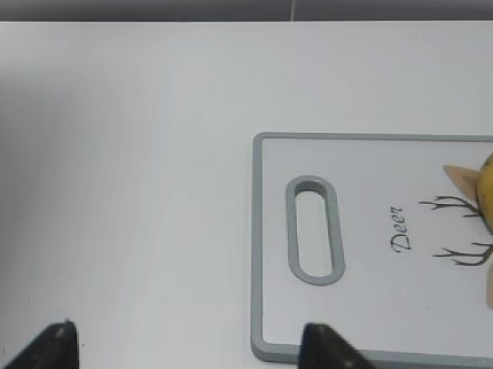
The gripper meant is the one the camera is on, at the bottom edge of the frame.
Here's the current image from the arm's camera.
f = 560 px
What's the sideways correction so the jaws line up with the board at (402, 297)? Reply in plain English. The left-right offset of the board at (402, 297) with respect to the end effector is 15.6 cm to the right.
what's the forward distance to the board at (402, 297) from the fingertips along the gripper's axis
Reply in plain English. To be level with the board at (402, 297), the gripper must still advance 25.3 cm.
